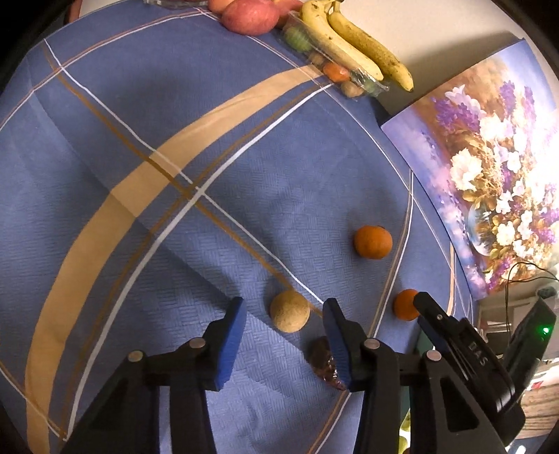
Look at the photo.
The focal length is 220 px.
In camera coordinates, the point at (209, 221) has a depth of 12.7 cm.
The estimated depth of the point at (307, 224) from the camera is 16.4 cm.
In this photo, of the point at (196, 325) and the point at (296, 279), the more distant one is the point at (296, 279).
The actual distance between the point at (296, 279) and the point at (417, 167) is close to 31.0 cm.
